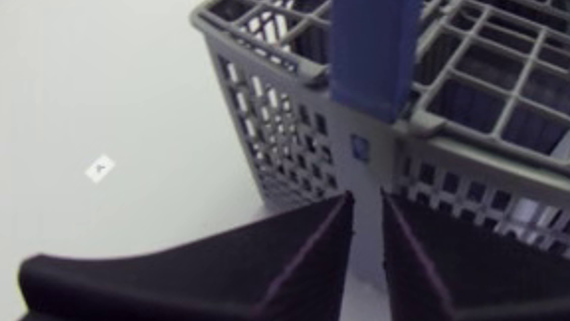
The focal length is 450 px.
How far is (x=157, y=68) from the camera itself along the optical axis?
321mm

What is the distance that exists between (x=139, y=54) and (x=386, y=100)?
0.900 feet

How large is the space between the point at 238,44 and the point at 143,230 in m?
0.14

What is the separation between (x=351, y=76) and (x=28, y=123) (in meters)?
0.29

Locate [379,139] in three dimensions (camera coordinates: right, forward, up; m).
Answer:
(0.025, 0.119, 0.005)

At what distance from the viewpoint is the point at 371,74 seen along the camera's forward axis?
108 millimetres

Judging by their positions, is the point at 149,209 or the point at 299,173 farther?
the point at 149,209

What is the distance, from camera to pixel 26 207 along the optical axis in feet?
0.85

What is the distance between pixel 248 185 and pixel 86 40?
0.23 metres

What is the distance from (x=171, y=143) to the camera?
274mm

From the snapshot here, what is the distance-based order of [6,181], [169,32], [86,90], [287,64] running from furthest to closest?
[169,32] → [86,90] → [6,181] → [287,64]

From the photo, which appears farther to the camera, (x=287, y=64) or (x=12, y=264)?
(x=12, y=264)

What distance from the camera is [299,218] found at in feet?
0.28

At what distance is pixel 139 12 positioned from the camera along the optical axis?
37.5 centimetres

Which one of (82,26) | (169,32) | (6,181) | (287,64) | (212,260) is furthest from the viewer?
(82,26)

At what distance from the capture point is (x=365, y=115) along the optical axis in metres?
0.12

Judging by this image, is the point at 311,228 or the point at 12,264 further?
the point at 12,264

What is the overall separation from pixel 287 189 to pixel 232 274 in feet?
0.47

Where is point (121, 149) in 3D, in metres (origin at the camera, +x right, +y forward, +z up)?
(-0.105, 0.277, 0.004)

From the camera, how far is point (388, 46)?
0.327 feet

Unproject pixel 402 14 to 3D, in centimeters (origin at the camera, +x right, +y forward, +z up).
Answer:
(2.6, 9.2, 3.2)

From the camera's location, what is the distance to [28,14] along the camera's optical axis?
413 millimetres

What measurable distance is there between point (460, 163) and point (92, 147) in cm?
24.6
